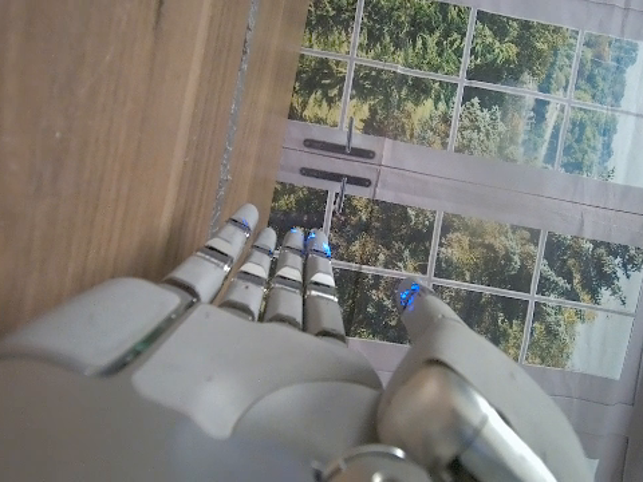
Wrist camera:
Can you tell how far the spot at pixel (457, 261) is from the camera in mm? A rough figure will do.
The camera is 531mm from the spot at pixel (457, 261).
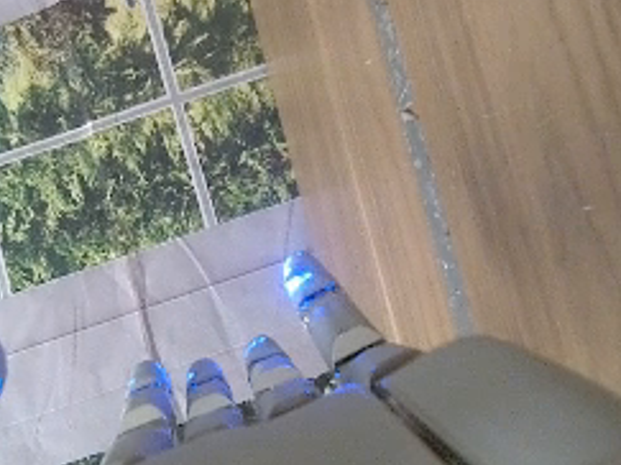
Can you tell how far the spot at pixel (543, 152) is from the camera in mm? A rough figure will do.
The camera is 200mm from the spot at pixel (543, 152).
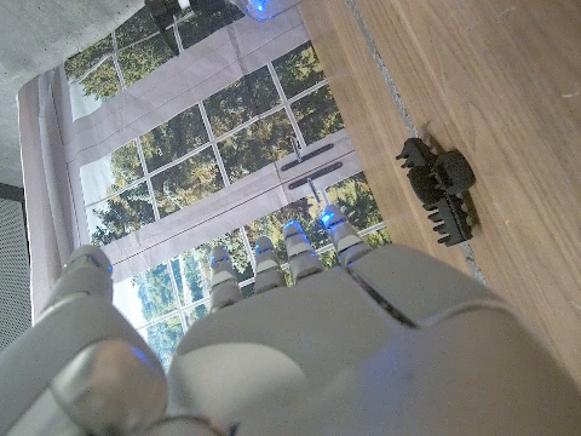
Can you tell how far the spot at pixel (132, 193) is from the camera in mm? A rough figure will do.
The camera is 666mm from the spot at pixel (132, 193).
